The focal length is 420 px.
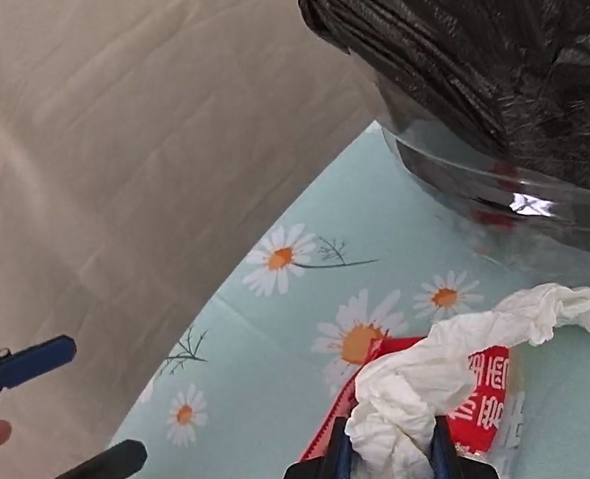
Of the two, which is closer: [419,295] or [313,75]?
[419,295]

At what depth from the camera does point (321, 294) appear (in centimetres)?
26.3

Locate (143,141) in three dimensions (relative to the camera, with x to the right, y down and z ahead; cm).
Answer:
(-18.0, -12.0, 45.8)

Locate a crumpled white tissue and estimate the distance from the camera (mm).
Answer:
[451,364], 114 mm

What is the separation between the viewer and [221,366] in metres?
0.27

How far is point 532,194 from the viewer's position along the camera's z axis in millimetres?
126

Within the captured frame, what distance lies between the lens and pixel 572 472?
12.3 centimetres

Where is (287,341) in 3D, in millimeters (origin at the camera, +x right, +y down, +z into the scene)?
(-5, 63, 252)

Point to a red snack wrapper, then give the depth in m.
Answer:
(486, 399), 0.151 m

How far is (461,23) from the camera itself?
9.1cm

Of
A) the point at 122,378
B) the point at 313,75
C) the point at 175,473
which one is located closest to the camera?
the point at 175,473

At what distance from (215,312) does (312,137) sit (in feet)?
1.22

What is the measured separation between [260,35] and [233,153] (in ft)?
0.54

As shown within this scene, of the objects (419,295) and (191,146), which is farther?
(191,146)

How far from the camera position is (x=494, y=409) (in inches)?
5.84

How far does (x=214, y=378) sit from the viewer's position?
264mm

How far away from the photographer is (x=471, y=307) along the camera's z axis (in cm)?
20.3

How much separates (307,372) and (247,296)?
88 mm

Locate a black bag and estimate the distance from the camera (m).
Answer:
(587,47), 0.073 m

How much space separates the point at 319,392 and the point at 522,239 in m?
0.13
